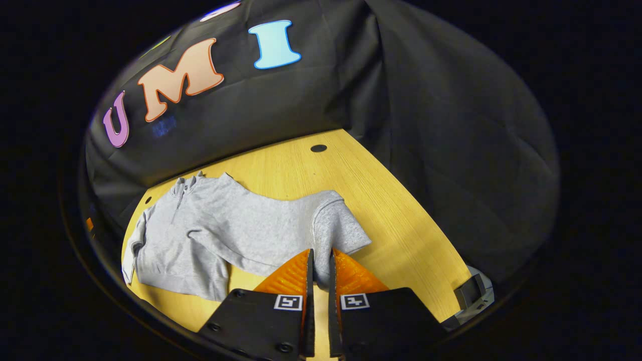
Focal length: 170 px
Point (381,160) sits 33.5 inches from the camera.
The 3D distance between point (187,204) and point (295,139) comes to 19.5 inches.
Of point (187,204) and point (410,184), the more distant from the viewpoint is point (410,184).
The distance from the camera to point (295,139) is 24.9 inches.
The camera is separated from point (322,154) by 20.1 inches.
